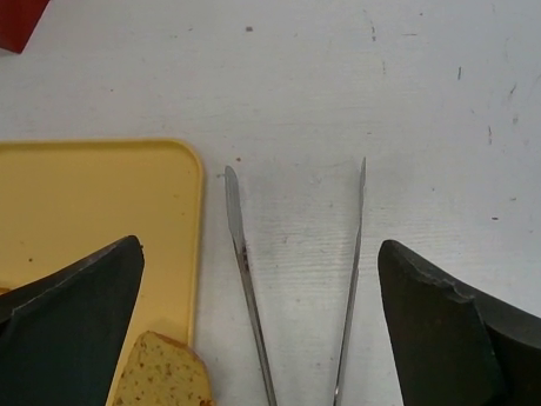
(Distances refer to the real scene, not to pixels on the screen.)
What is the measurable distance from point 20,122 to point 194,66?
0.173 meters

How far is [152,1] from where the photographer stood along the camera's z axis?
443mm

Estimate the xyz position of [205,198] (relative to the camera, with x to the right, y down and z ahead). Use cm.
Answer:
(-5.5, -0.4, 39.1)

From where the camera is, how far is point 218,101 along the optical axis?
410 mm

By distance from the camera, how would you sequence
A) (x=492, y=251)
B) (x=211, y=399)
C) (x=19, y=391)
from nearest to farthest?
(x=19, y=391) < (x=211, y=399) < (x=492, y=251)

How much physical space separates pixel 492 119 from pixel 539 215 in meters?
0.086

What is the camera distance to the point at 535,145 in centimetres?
36.2

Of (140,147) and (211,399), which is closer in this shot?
(211,399)

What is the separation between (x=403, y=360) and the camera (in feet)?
0.400

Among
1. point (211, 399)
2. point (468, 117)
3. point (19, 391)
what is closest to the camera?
point (19, 391)

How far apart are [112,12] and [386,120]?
0.284 m

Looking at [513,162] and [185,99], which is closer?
[513,162]

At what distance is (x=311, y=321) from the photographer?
357mm

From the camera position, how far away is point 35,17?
45.2cm

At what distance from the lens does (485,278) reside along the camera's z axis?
13.61 inches

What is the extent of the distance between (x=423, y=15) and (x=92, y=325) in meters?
0.392

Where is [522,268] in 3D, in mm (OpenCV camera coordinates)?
(191, 50, 343)

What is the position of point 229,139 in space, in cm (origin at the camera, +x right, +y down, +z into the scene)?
(-3.5, -5.5, 40.0)

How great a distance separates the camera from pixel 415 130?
37.9cm

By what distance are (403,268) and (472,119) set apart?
29.6 centimetres

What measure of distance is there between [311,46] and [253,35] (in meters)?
0.054

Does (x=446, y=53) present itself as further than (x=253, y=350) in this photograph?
Yes

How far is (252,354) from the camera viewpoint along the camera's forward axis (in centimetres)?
35.7
